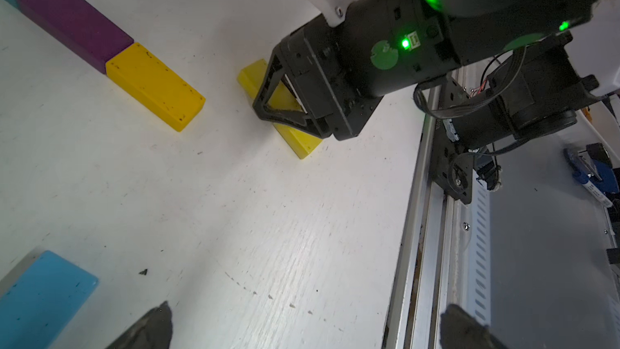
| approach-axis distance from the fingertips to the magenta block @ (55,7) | 13.9 cm |
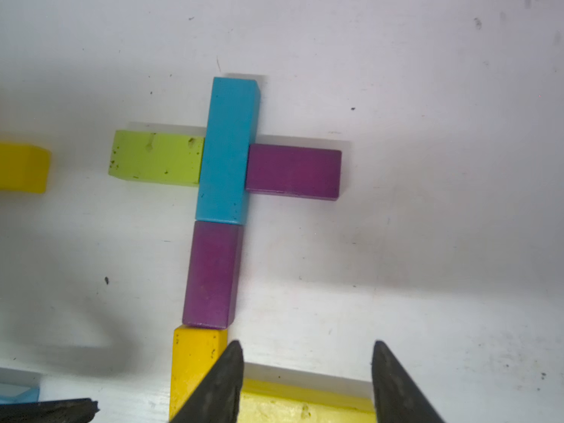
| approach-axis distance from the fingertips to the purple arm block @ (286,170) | 9.1 cm |
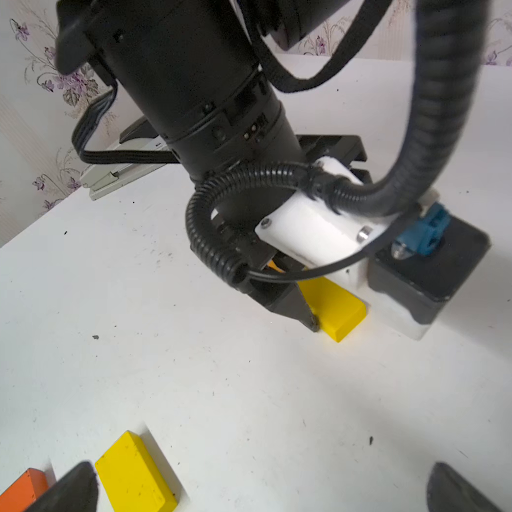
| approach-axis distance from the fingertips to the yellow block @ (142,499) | 6.7 cm |
